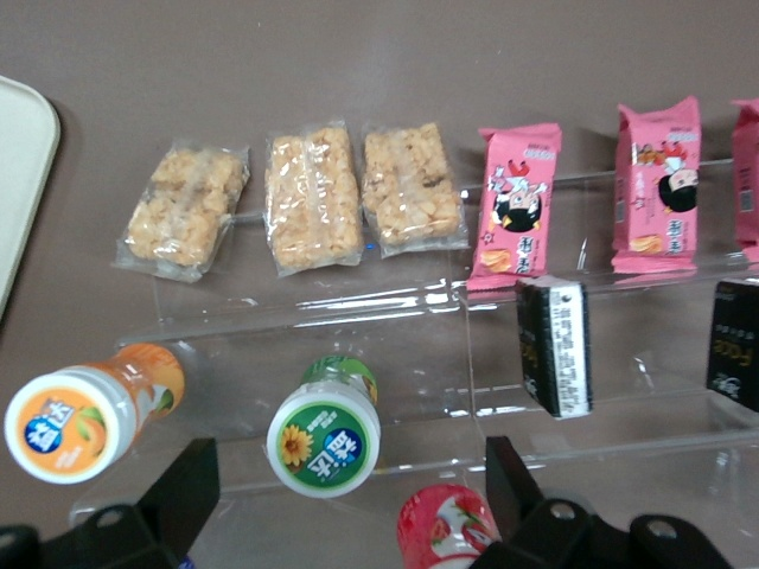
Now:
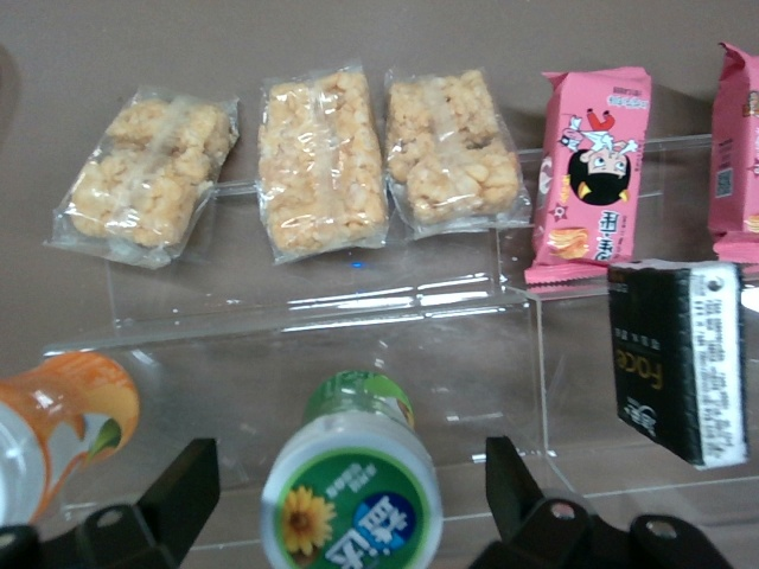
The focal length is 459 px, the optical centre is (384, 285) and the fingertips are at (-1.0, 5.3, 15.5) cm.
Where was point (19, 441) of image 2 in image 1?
[123, 398]
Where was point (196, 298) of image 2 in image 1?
[220, 302]
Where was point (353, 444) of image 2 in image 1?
[323, 399]
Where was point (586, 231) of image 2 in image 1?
[508, 252]
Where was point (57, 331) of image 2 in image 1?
[115, 327]
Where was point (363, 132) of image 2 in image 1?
[343, 176]
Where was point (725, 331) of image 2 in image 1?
[573, 328]
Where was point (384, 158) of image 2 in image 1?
[360, 194]
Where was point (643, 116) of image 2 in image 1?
[551, 165]
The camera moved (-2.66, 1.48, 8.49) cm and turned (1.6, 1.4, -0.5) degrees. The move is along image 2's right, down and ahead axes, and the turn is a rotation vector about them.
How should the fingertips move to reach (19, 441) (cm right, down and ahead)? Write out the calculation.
In image 1: (123, 398)
Lens distortion: small
Corrected for the turn = (123, 398) rotated by (-1.6, -1.4, 0.5) degrees = (105, 411)
Parallax in x = 105 - 19 = 86 px
Pixels from centre = 105 - 384 = -279 px
Depth = (focal length * move right - pixels from centre * move ahead) / parallax = (459 * (-2.66) - (-279) * 8.49) / 86 = (-1220.94 - (-2368.71)) / 86 = 1147.77 / 86 = 13.3 cm
Right of the camera ~ -10.7 cm
Down from the camera ~ 4.6 cm
Offset = (right, down, depth) - fingertips = (-10.7, 4.6, 13.3) - (-1.0, 5.3, 15.5) = (-9.7, -0.7, -2.2) cm
Between the fingers? no
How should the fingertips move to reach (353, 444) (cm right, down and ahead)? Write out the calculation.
In image 1: (323, 399)
Lens distortion: small
Corrected for the turn = (323, 399) rotated by (-1.6, -1.4, 0.5) degrees = (310, 413)
Parallax in x = 310 - 353 = -43 px
Pixels from centre = 310 - 384 = -74 px
Depth = (focal length * move right - pixels from centre * move ahead) / parallax = (459 * (-2.66) - (-74) * 8.49) / (-43) = (-1220.94 - (-628.26)) / (-43) = -592.68 / (-43) = 13.8 cm
Right of the camera = (x - centre x) * depth / focal length = (353 - 384) * 13.8 / 459 = -0.9 cm
Down from the camera = (y - centre y) * depth / focal length = (444 - 285) * 13.8 / 459 = 4.8 cm
Offset = (right, down, depth) - fingertips = (-0.9, 4.8, 13.8) - (-1.0, 5.3, 15.5) = (0.1, -0.5, -1.7) cm
Between the fingers? yes
